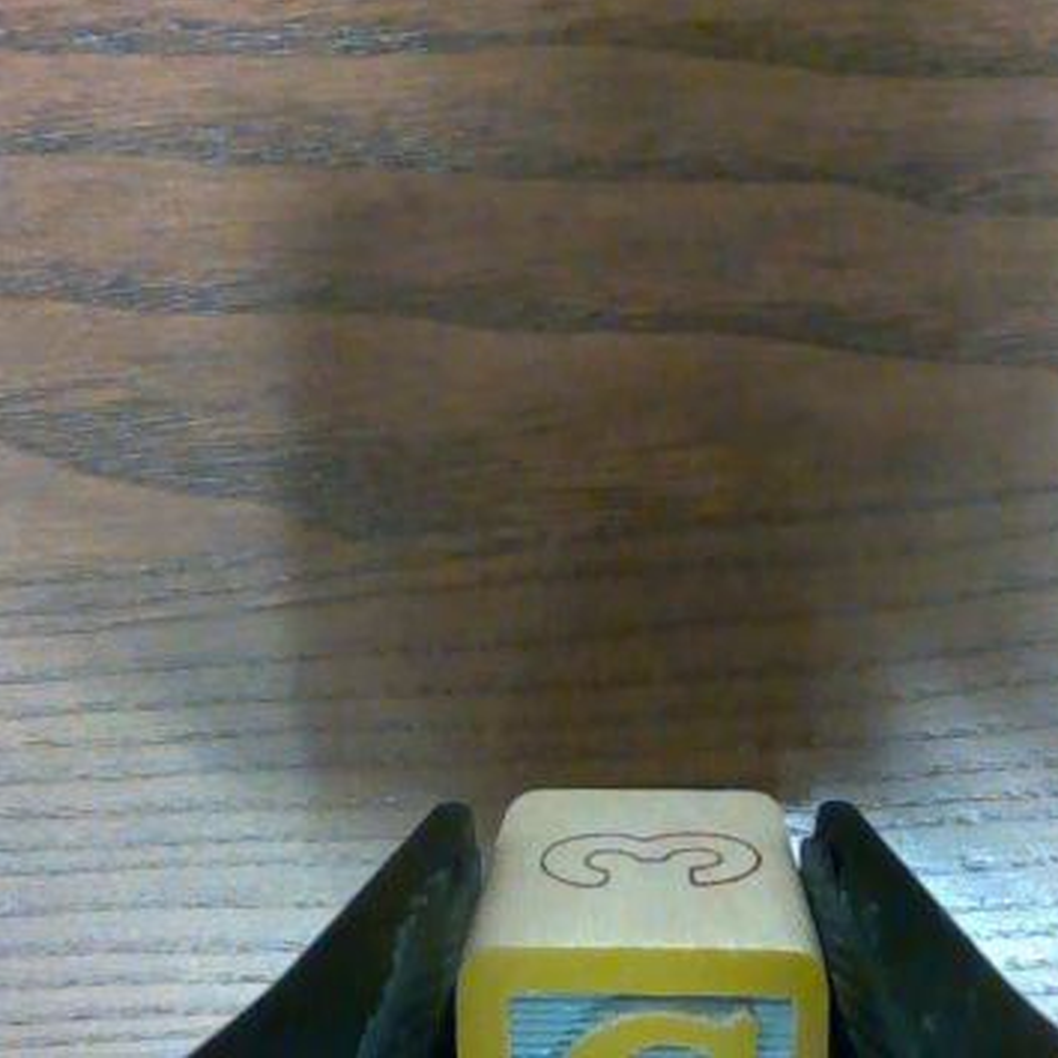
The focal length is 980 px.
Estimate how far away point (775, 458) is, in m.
0.10
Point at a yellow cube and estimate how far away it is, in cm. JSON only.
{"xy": [641, 951], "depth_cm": 7.2}
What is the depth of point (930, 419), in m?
0.10
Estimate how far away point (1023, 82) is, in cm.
9.2
